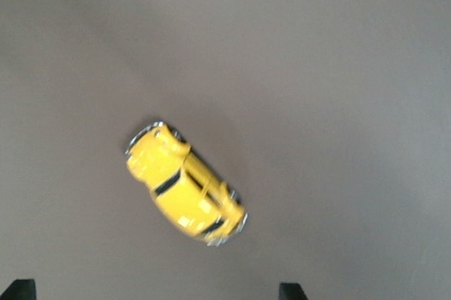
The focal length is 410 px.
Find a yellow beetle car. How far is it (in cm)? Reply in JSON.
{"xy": [196, 200], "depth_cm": 30.7}
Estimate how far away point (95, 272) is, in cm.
39.2
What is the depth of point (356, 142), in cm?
30.6
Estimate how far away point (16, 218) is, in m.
0.384
